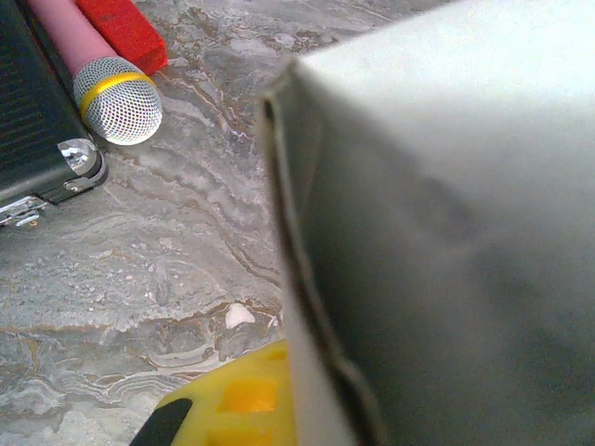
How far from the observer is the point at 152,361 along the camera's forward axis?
254 millimetres

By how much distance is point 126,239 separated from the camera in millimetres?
260

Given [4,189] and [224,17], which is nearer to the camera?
[4,189]

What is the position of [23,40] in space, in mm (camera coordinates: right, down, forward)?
(-154, -102, 200)

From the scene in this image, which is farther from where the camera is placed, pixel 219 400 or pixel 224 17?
pixel 224 17

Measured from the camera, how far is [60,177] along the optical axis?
0.203 meters

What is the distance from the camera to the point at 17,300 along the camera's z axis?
23.7 cm

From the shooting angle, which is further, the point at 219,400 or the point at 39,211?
the point at 39,211

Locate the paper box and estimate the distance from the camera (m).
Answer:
(446, 214), 0.142 m

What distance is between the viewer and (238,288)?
0.277 metres

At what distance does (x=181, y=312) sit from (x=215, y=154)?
0.401 feet

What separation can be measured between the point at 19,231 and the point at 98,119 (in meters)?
0.096

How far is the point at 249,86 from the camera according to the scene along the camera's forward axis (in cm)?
30.1

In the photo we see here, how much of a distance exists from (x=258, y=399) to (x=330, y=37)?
329 millimetres

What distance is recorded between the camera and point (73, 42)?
0.769 feet

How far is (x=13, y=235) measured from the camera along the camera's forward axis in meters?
0.241

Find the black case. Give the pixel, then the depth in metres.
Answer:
(37,139), 0.194 metres

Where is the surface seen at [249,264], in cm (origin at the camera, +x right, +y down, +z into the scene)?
(-4.0, 3.1, 28.2)

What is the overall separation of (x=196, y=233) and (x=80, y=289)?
0.282 ft
